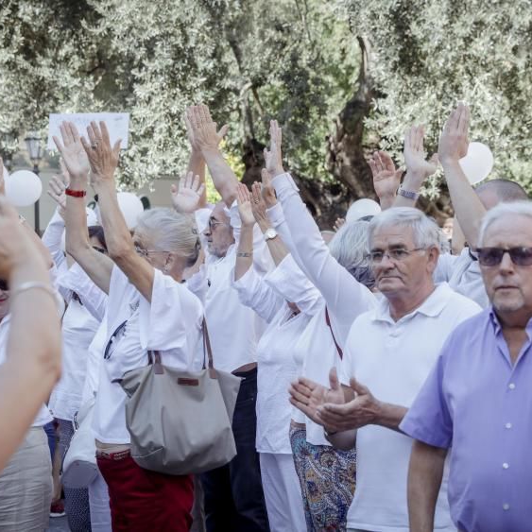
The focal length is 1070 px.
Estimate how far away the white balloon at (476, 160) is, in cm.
840.6
